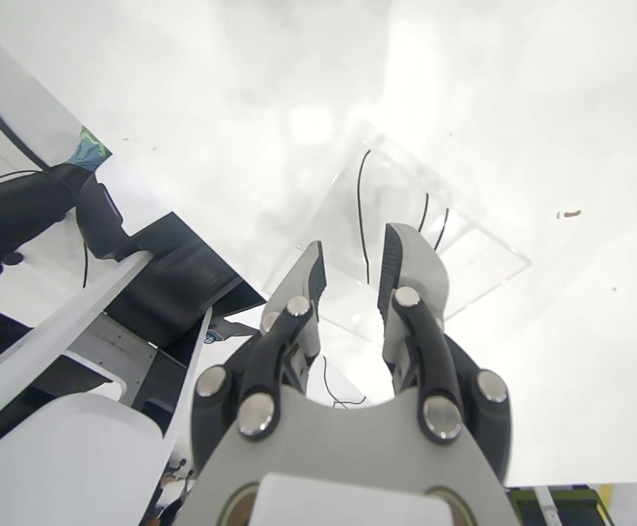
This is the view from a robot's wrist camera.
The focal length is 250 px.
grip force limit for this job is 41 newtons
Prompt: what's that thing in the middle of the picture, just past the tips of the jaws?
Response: it's a clear, see-through plastic sheet or shallow tray with a few thin dark strands on it.

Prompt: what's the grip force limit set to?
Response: 41 newtons

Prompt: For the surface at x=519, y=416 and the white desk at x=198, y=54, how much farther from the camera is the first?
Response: 5.9 inches

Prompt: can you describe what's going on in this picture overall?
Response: a grey and black two-fingered gripper is held open over a bright white surface, with a clear plastic piece and some thin dark strands in front of it. off to the left there's dark equipment, cables and a white rounded shape that looks like a seat or panel.

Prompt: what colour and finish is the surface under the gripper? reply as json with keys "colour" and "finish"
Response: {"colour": "white", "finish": "smooth and slightly shiny"}

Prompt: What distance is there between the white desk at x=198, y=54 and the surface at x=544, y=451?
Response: 20.8 inches

